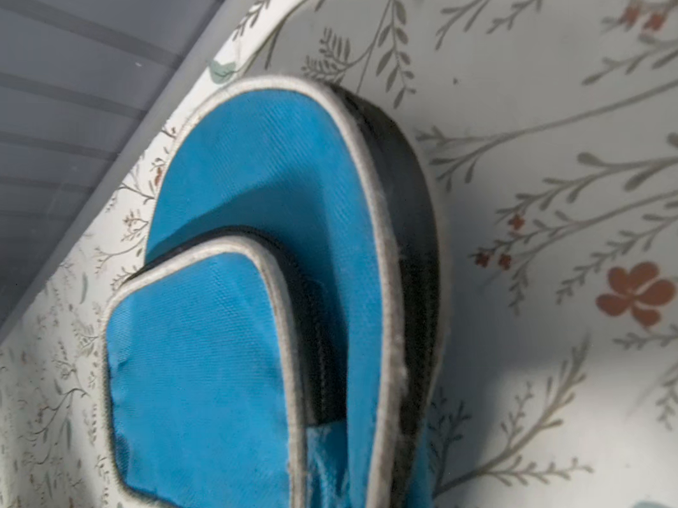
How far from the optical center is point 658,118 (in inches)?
3.46

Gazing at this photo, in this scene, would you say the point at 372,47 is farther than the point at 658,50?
Yes

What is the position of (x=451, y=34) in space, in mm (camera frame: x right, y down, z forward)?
(32, -56, 123)

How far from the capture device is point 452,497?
0.118m

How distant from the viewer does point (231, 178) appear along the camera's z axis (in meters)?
0.144

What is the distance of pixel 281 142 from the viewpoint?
0.394ft

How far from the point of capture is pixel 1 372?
567 mm

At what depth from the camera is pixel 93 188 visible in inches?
13.84

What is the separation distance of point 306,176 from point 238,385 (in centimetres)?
6.7

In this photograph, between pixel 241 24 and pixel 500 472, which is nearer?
pixel 500 472

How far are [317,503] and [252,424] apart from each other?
0.118ft

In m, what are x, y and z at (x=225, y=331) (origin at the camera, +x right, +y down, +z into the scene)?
(-0.036, 0.024, 0.140)

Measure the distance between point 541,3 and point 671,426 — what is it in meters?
0.096

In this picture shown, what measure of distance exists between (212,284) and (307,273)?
0.041 metres

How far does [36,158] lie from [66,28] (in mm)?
115

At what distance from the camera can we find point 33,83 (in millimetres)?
250

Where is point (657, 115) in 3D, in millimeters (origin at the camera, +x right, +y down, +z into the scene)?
(68, -27, 88)

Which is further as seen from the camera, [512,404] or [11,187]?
[11,187]

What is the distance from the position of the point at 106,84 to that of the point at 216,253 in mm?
175

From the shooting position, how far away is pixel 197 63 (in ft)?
0.735

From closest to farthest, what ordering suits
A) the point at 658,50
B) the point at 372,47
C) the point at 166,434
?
the point at 658,50
the point at 372,47
the point at 166,434

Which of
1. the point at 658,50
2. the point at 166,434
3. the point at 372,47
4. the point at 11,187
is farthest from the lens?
the point at 11,187

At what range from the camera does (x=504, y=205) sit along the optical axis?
0.364 feet
